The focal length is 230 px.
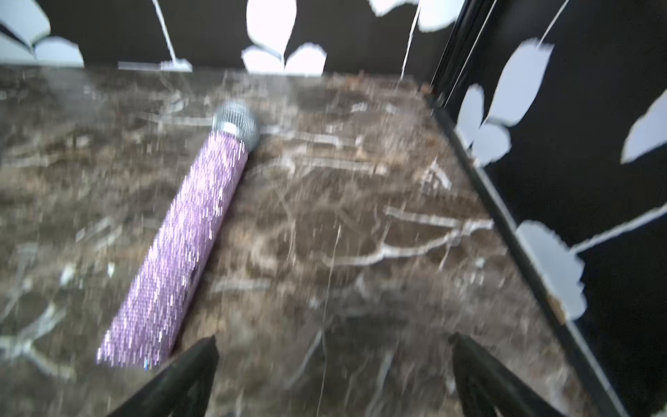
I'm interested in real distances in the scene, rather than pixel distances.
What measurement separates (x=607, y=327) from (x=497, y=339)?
0.399 ft

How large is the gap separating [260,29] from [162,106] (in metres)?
0.186

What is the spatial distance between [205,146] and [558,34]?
1.285ft

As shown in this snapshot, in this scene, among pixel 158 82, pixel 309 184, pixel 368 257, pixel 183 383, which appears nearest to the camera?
pixel 183 383

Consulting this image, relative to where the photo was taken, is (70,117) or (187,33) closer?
(70,117)

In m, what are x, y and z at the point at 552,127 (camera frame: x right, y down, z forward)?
(0.252, -0.092, 0.265)

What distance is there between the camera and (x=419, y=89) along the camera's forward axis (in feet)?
1.319

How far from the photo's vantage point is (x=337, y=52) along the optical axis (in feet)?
1.315

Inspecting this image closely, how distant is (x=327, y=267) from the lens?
0.210m

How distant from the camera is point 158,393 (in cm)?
6.4

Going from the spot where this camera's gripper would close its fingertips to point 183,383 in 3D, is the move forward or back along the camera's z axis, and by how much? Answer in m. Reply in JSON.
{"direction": "back", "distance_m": 0.021}

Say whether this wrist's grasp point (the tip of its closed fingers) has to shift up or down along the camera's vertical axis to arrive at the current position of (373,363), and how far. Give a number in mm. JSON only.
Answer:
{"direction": "down", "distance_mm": 52}

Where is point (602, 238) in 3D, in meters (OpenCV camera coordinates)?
(0.258, 0.021, 0.221)

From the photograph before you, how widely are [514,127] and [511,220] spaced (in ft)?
0.378

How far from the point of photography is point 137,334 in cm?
13.9

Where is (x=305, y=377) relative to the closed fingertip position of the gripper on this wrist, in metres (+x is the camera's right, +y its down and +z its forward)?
(-0.018, 0.056, 0.069)

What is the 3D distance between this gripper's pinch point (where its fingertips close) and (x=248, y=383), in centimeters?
10.2

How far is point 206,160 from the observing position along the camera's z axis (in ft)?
0.681

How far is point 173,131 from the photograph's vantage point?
29.4 centimetres

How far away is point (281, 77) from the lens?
38.8 cm

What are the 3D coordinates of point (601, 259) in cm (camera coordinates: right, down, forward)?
(25.7, 4.0, 22.1)

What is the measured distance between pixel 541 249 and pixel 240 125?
36.1 cm

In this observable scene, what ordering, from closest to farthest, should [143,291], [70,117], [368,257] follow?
[143,291]
[368,257]
[70,117]

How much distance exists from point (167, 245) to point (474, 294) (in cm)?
25.1

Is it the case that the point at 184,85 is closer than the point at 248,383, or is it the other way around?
the point at 248,383

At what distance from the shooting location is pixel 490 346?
185 mm

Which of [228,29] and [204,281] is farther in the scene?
[228,29]
